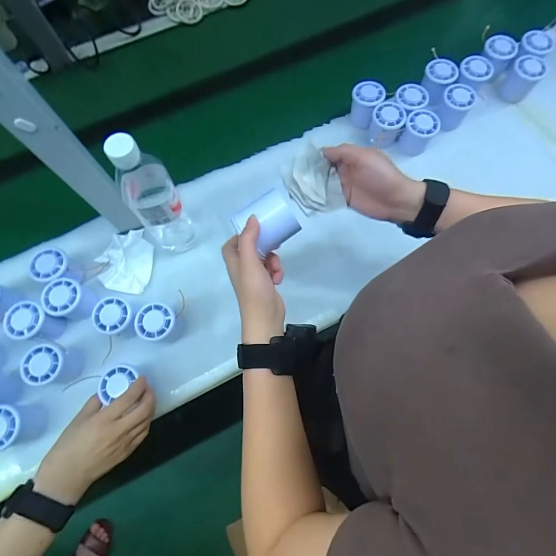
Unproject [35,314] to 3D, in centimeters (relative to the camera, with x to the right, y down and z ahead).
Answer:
(-34.7, 5.3, 47.0)

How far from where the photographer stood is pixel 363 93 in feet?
1.876

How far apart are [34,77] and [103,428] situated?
721 mm

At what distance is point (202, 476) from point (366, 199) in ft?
4.024

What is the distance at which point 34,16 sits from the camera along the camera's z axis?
2.012 ft

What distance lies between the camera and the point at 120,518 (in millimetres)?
1108

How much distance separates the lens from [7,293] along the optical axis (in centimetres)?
52.2

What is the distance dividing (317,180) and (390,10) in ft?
2.149

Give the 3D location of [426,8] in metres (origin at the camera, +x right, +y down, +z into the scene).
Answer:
(0.344, -0.622, 0.756)

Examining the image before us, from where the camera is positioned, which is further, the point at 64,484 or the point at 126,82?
the point at 126,82

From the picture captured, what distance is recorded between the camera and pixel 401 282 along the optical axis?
230 mm

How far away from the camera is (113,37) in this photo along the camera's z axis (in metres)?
0.710

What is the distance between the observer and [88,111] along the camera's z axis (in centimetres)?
75.7

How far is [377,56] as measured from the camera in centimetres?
85.8

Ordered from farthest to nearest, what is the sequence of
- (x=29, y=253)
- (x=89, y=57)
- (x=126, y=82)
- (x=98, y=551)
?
(x=98, y=551)
(x=126, y=82)
(x=89, y=57)
(x=29, y=253)

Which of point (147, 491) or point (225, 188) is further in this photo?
point (147, 491)

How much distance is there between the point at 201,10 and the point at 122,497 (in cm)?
142.7

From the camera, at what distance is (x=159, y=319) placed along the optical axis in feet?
1.513

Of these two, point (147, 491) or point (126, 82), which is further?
point (147, 491)

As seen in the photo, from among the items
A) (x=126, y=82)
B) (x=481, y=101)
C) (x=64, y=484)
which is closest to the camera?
(x=64, y=484)

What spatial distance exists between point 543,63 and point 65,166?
814 mm

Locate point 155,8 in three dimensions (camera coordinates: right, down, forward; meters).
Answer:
(-0.276, -0.604, 0.735)

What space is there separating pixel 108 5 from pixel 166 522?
151.2cm
